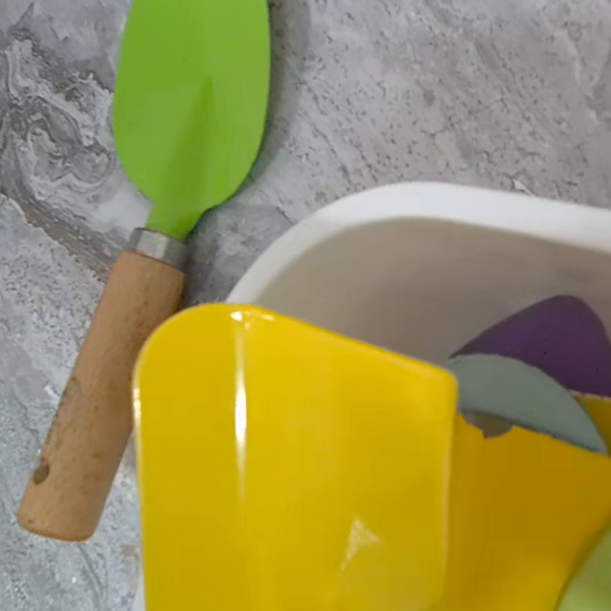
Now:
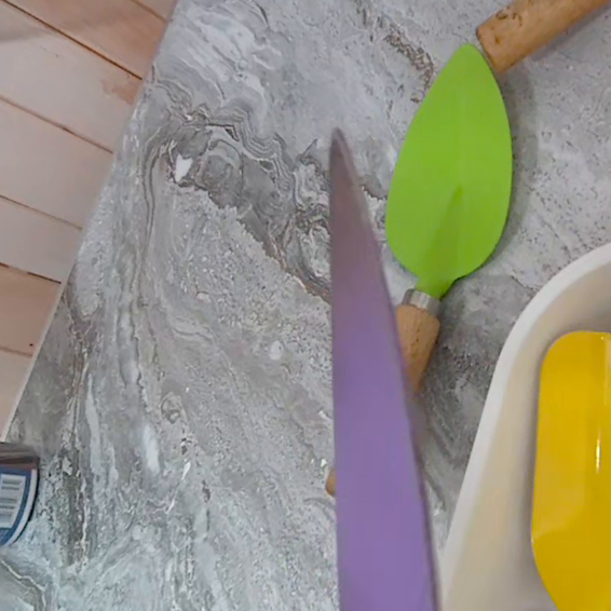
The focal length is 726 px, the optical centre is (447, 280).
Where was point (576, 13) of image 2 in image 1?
out of view
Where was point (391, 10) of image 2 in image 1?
out of view
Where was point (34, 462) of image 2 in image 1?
out of view
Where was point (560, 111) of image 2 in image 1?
out of view
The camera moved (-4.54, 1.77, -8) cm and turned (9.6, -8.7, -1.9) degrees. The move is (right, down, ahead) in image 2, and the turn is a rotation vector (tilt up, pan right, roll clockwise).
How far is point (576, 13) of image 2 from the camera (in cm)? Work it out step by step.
In image 1: out of view, so can't triangulate
Estimated depth ≈ 30.4 cm
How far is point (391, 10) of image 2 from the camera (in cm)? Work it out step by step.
In image 1: out of view, so can't triangulate
Estimated depth ≈ 40.7 cm
